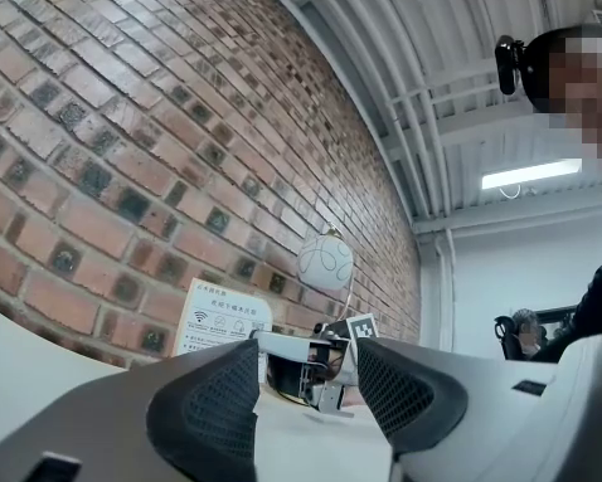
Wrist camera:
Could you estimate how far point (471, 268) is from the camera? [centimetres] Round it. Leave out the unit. 223
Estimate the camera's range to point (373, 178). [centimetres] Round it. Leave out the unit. 121
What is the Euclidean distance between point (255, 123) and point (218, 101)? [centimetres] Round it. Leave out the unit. 11
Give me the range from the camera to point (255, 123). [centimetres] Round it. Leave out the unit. 46
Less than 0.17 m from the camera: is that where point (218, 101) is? No
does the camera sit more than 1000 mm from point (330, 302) No
